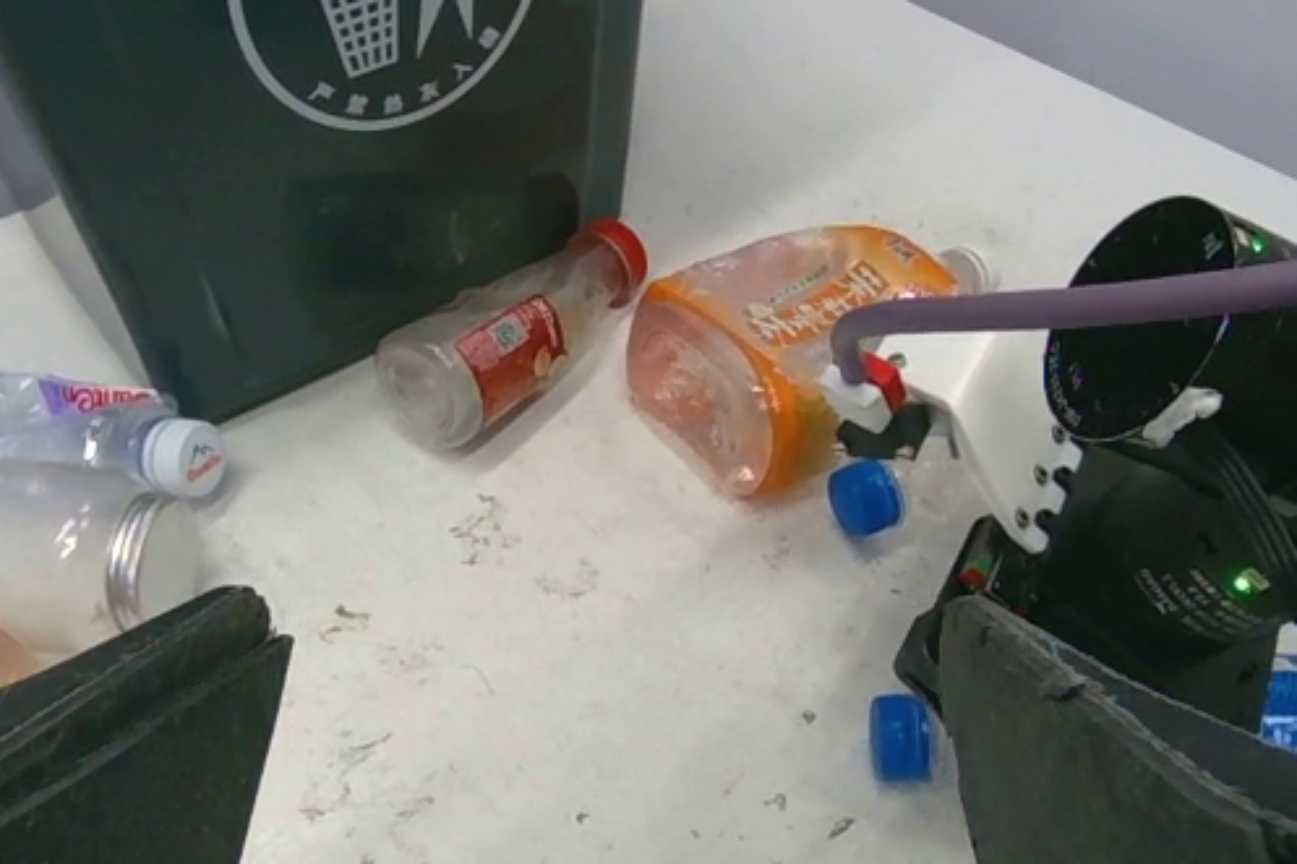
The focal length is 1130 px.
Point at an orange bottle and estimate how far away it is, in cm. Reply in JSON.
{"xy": [726, 356], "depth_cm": 46.8}
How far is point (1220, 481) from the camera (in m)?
0.248
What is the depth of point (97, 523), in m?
0.406
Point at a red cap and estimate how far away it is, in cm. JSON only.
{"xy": [604, 231], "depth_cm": 55.8}
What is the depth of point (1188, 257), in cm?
23.3
